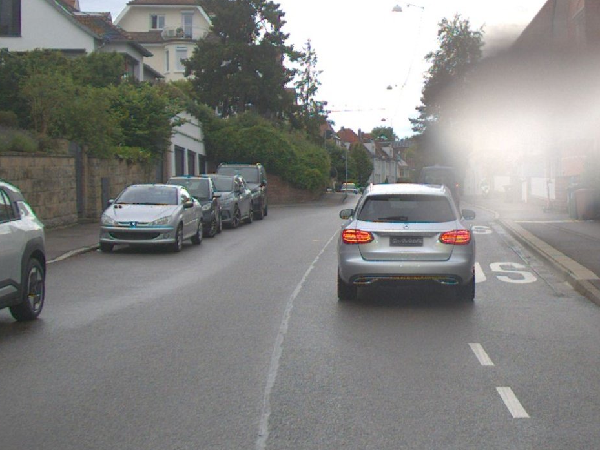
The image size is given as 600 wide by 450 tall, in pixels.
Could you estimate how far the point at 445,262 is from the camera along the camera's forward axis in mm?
12223

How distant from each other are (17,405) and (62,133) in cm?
2290

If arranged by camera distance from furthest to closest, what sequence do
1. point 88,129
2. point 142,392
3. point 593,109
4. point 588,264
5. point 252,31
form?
point 252,31 → point 593,109 → point 88,129 → point 588,264 → point 142,392

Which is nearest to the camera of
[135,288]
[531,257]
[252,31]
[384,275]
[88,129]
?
[384,275]

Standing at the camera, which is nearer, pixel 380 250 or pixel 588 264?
pixel 380 250

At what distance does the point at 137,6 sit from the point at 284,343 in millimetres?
74049

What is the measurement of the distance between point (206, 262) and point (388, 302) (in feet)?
25.5

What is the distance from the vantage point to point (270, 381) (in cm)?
794

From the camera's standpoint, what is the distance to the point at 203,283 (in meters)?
16.0

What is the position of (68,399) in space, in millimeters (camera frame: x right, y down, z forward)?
(-1603, 1155, 7633)

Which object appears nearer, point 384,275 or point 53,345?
point 53,345

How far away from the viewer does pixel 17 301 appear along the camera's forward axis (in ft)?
39.0

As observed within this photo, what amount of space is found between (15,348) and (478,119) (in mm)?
66638

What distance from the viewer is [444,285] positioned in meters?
12.3

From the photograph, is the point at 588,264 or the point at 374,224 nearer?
the point at 374,224

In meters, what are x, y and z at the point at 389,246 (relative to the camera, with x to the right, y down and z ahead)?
(1.05, 0.25, 12.29)

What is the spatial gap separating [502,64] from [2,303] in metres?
62.8

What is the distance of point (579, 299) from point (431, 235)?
7.78 ft

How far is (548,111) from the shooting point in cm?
5577

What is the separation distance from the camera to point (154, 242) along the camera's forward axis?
873 inches

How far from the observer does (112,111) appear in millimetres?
40726

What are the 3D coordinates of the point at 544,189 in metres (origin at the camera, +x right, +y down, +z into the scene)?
(10.89, -1.48, 45.70)

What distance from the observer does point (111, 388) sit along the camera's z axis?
797cm
